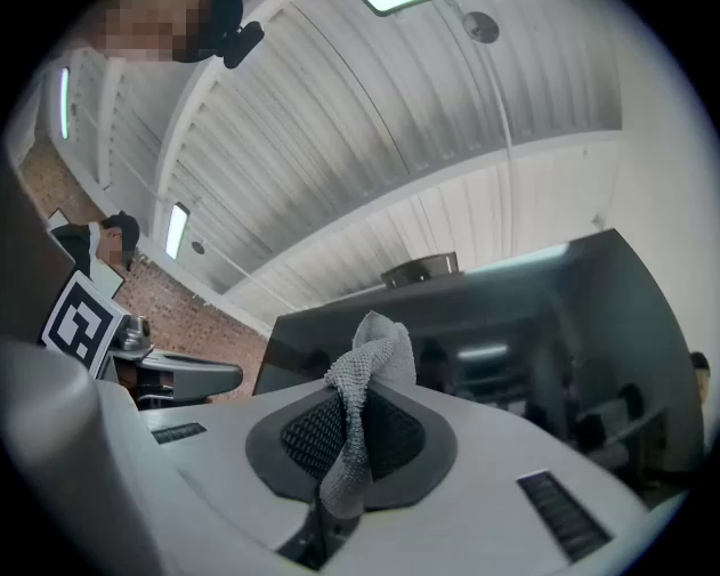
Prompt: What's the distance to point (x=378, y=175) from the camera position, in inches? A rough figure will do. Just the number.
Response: 55

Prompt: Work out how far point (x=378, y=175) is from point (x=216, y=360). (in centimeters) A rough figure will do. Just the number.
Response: 398

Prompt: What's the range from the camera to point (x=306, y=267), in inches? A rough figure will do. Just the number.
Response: 95

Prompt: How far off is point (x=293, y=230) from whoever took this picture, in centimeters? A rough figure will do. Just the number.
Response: 196

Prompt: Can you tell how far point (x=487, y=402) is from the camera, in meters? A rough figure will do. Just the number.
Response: 0.26

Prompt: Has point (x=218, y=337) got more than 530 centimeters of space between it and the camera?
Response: No

